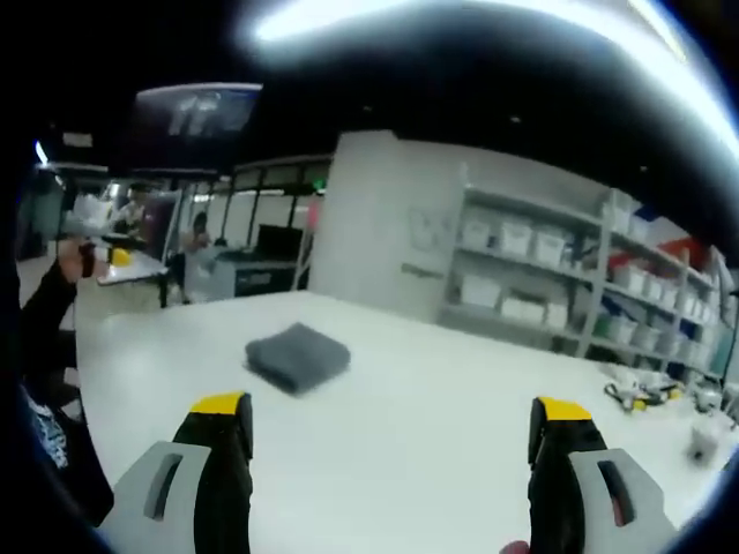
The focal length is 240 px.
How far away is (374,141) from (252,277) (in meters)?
2.309

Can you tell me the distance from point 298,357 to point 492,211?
2.704m

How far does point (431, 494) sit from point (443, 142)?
129.37 inches

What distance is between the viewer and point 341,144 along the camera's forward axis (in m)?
2.949

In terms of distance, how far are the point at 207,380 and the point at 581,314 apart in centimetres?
334.6

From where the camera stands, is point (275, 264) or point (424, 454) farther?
point (275, 264)

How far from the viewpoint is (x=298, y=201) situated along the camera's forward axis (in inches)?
151.20

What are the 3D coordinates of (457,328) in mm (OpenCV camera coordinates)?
(836, 472, 2741)

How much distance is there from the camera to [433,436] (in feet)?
1.188

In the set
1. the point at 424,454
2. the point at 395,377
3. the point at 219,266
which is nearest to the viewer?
the point at 424,454

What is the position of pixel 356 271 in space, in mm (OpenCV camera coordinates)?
(-379, -204, 3100)

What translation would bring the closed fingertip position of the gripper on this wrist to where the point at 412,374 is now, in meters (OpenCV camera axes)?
(0.057, 0.167, 0.469)

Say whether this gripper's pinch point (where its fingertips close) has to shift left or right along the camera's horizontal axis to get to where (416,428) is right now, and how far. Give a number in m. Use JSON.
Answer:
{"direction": "right", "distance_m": 0.042}

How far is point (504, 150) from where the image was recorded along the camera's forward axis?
2.393 m

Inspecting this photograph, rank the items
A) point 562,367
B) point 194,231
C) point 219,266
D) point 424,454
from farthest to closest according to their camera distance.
point 194,231
point 219,266
point 562,367
point 424,454

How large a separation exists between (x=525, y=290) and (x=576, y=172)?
68.17 inches

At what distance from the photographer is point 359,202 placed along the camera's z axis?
2998 millimetres

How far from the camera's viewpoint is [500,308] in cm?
235.7

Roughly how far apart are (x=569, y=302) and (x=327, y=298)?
8.990 feet

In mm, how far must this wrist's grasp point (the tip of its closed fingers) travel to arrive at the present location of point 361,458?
252

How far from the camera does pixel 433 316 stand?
288.6 cm

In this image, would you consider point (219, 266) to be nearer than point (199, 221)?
Yes

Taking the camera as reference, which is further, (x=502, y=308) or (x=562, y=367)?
(x=502, y=308)

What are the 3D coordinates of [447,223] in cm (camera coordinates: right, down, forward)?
(72.7, -76.5, 276.8)

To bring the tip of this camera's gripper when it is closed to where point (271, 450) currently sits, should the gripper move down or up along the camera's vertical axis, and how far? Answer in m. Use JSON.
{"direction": "down", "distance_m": 0.170}

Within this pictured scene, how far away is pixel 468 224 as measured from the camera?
87.82 inches

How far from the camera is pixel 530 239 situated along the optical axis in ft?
6.320
